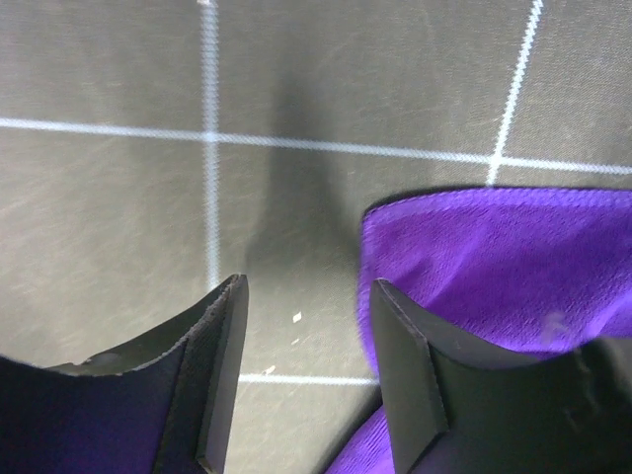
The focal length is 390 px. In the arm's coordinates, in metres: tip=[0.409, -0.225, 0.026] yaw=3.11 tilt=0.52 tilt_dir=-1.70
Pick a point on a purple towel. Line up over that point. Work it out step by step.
Purple towel: pixel (525, 267)
Where the gripper would land: (307, 274)
Gap right in the picture ≈ 0.092 m
Gap up in the picture ≈ 0.003 m
Picture right, in the arm's axes = (cos(yaw), sin(yaw)) = (cos(3.11), sin(3.11)) = (-1.000, 0.032)
Picture up, in the arm's axes = (-sin(yaw), cos(yaw)) = (-0.032, -1.000)
Move = gap right · picture right + gap up · picture up = 0.092 · (-1.000, 0.032) + 0.003 · (-0.032, -1.000) = (-0.092, 0.000) m
Goal = tip + move = (0.409, -0.225) + (-0.092, 0.000) = (0.317, -0.225) m
Distance to move = √((-0.092)² + 0.000²) = 0.092 m
Lined up to begin with (within 0.02 m)? 0.092 ≥ 0.02, so no
